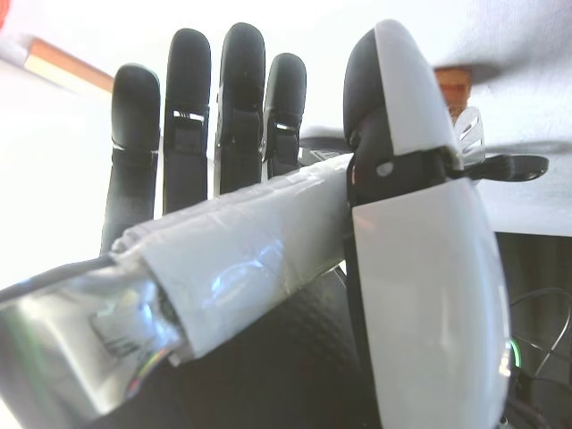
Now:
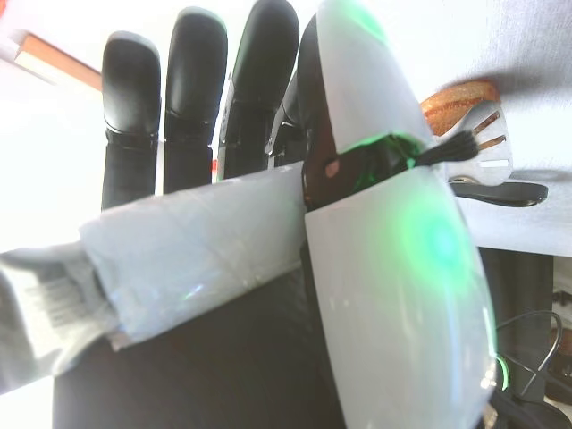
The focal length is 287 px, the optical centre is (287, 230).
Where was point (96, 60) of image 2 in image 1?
[99, 60]
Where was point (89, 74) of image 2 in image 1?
[96, 75]
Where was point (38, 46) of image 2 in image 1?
[46, 50]
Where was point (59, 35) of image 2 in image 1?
[64, 38]
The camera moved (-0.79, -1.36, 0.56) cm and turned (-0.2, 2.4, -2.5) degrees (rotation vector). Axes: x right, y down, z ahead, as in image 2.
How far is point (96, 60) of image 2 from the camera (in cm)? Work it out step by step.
Match in image 1: (99, 60)
Lens distortion: too large to triangulate
Depth by eye: about 19.0 cm
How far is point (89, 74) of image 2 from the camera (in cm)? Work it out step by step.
Match in image 1: (96, 75)
Lens distortion: too large to triangulate
Depth by eye: about 20.0 cm
